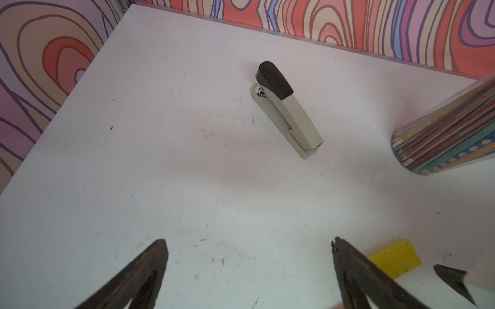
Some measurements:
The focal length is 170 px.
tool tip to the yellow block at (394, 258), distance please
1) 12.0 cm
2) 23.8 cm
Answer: 2
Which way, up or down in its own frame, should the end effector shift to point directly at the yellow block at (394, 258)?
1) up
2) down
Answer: 2
